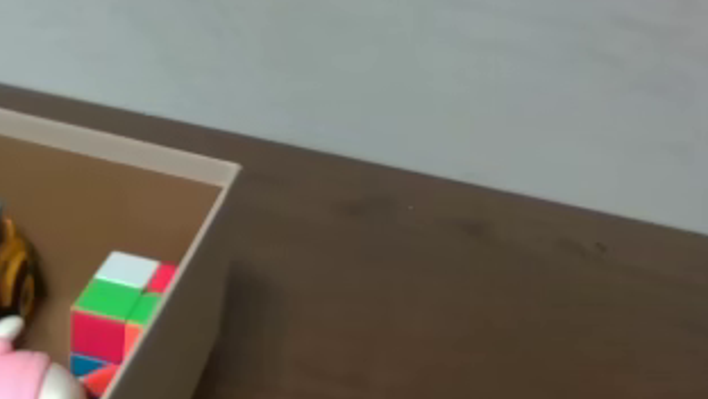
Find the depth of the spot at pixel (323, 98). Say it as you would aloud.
five hundred eighty-seven millimetres
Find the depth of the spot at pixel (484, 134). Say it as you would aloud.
five hundred ninety-six millimetres
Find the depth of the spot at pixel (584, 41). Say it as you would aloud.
five hundred sixty-three millimetres
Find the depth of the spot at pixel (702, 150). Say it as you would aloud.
five hundred ninety-eight millimetres
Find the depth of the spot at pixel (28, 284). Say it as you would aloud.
three hundred forty-two millimetres
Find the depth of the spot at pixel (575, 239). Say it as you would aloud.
five hundred seventy-six millimetres
